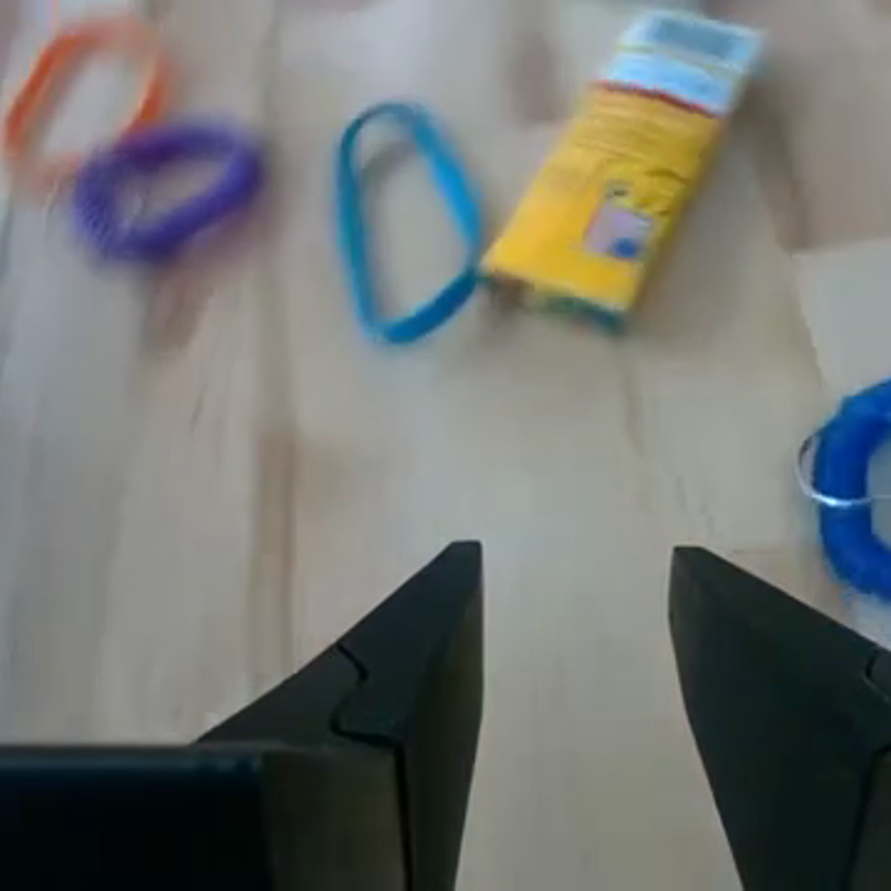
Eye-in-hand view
The yellow box near (624, 169), left of the hand or right of it? right
How far apart sideways are the gripper tips and the purple coil near (167, 191), and in what direction? 105 mm left
Advance the TCP 210 mm along its approach direction: would it remain short of the purple coil near (167, 191)? (Y/N) N
For pointing straight at the purple coil near (167, 191), is the needed shift up or down in the camera frame? up
Moving forward 200 mm along where it's aimed, does the hand stay short of the yellow box near (624, 169)? (Y/N) N
